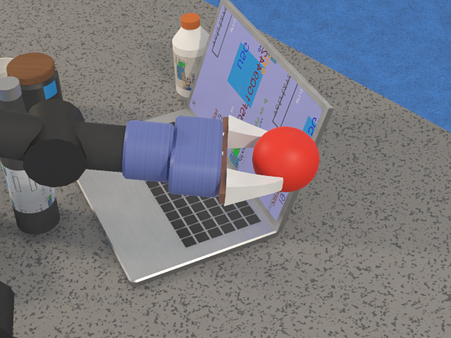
estimated 3D distance, the bottle at (188,52) to the spot at (176,13): 0.29 m.
estimated 3D distance, the spot at (103,272) to the spot at (319,84): 0.52 m.
estimated 3D distance, the spot at (96,189) to the spot at (34,141): 0.44 m.
estimated 3D distance, the spot at (208,48) to the spot at (56,208): 0.34 m.
